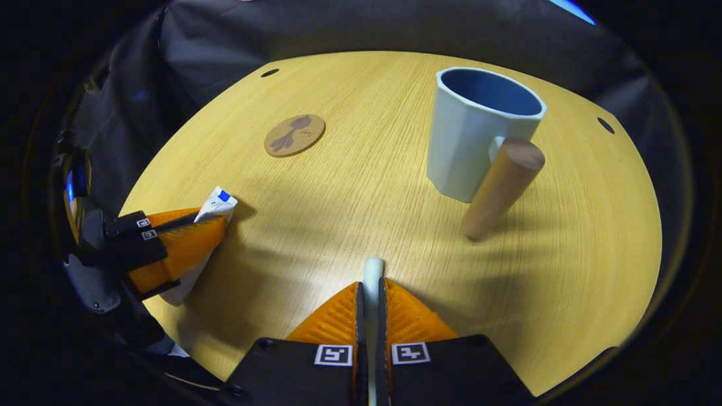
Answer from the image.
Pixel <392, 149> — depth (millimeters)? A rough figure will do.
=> 209 millimeters.
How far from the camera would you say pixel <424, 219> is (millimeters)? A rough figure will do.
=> 164 millimeters.
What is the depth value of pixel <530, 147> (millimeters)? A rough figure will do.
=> 66 millimeters.
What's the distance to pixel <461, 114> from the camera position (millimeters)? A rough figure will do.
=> 99 millimeters.
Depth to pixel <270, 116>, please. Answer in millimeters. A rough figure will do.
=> 291 millimeters.
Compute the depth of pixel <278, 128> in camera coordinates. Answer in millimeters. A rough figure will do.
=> 262 millimeters.
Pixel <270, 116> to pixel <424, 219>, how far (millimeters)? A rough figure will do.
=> 289 millimeters.
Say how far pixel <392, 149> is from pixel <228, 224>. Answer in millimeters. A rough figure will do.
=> 194 millimeters.
